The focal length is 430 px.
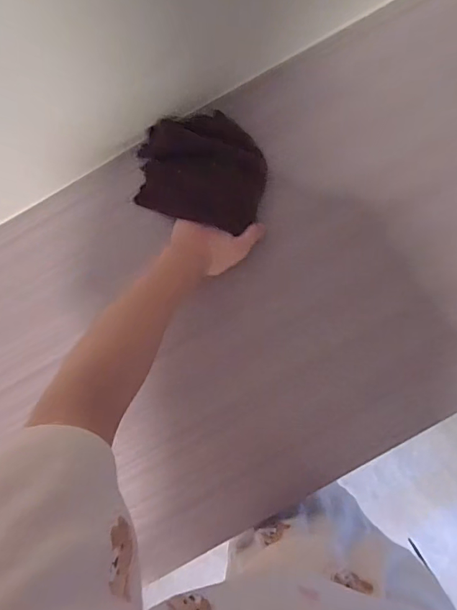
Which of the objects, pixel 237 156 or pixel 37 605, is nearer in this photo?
pixel 37 605

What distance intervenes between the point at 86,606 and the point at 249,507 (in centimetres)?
31.6

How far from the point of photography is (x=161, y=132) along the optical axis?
509 millimetres

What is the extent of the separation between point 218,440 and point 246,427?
0.112 ft

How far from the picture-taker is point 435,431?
1.159 m

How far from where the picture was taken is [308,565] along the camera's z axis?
37.1 centimetres

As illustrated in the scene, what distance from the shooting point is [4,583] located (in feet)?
0.547

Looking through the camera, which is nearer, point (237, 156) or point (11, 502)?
point (11, 502)

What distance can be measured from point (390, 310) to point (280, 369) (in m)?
0.144

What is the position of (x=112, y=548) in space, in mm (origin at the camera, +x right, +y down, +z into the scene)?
(-59, 123, 219)

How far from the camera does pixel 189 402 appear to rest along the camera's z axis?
1.609 feet

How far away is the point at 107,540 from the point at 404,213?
468 mm

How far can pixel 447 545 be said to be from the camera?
115.3 centimetres

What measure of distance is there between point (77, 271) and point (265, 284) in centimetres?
22.5

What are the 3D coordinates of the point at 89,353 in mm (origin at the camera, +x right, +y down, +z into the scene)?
(-104, 36, 324)

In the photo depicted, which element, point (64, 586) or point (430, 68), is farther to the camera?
point (430, 68)

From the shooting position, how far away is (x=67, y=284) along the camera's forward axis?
515 millimetres

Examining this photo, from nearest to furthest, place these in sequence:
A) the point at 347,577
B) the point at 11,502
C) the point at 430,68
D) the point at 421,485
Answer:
the point at 11,502
the point at 347,577
the point at 430,68
the point at 421,485

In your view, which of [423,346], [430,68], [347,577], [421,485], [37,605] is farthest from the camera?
[421,485]

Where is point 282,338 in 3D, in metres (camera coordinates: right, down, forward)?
(0.063, 0.039, 0.501)

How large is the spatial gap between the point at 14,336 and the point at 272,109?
40.9 centimetres

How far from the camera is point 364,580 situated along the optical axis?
1.166 feet

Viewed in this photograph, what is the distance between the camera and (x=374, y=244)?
1.686ft
